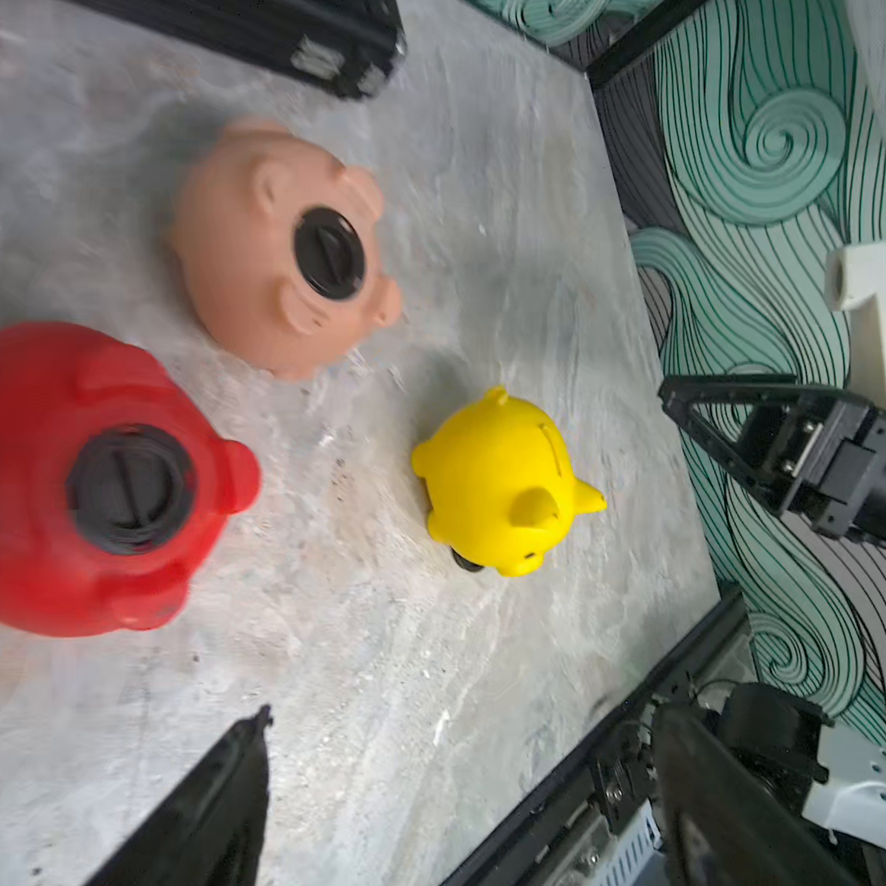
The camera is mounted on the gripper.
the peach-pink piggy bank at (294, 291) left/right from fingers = left 8 cm
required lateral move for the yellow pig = right
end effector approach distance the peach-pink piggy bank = 19 cm
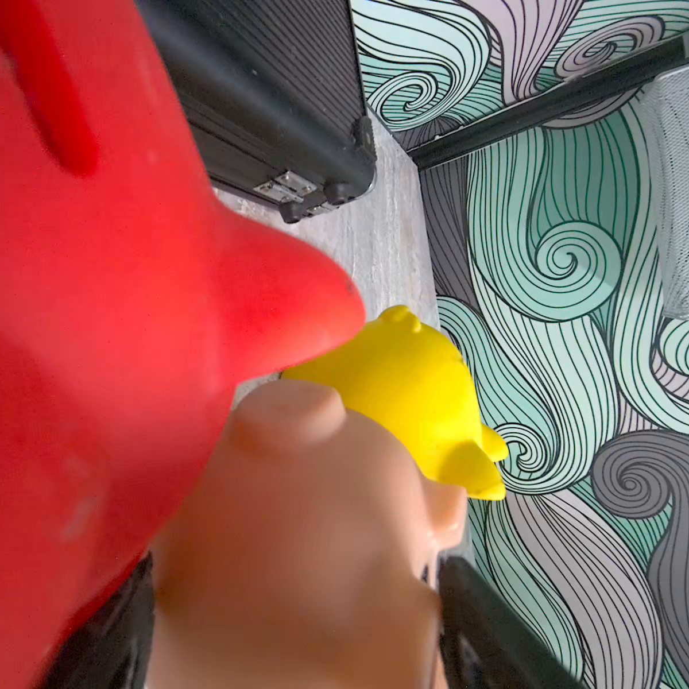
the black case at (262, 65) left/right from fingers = left 1 cm
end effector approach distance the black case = 12 cm
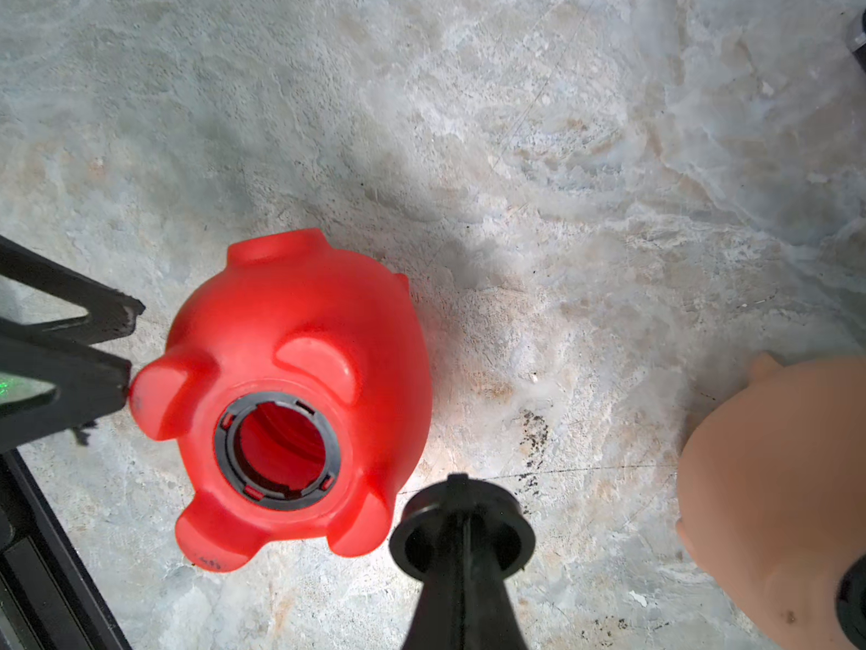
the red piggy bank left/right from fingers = left 6 cm
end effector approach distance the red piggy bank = 4 cm
